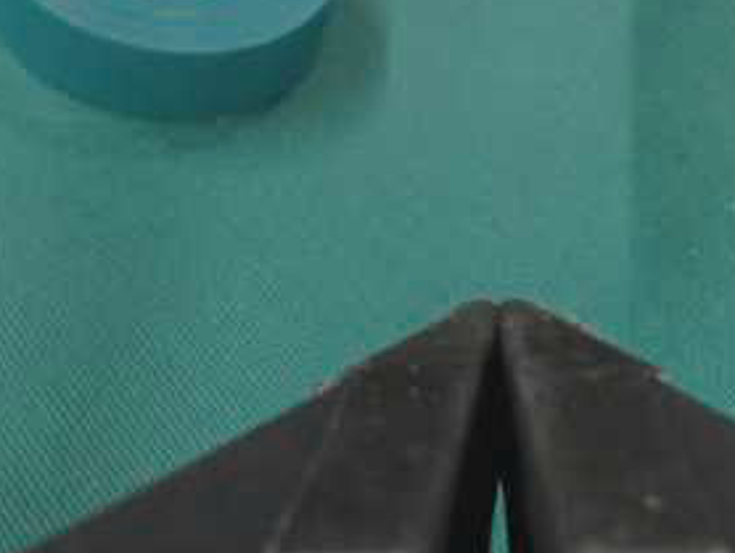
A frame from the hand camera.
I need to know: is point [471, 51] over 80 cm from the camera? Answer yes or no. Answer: No.
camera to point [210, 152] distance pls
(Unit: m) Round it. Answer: About 0.32 m.
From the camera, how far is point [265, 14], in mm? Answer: About 321 mm.
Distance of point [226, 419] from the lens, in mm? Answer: About 280 mm.
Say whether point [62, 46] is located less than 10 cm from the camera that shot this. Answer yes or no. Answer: No.
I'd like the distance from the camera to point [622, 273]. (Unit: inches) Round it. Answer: About 12 in.
